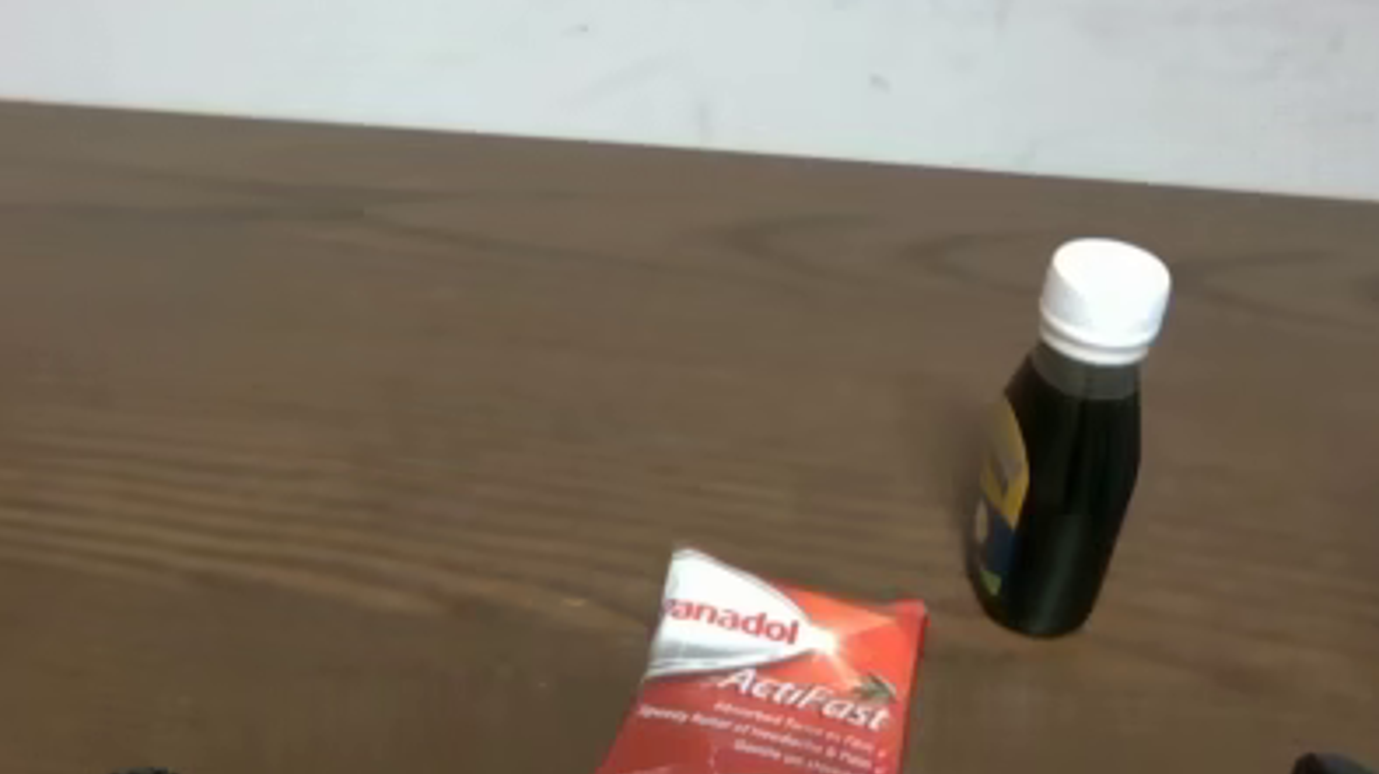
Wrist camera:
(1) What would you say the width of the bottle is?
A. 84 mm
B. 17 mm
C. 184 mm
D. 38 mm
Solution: D.
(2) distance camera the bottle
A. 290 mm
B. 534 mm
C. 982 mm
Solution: A.
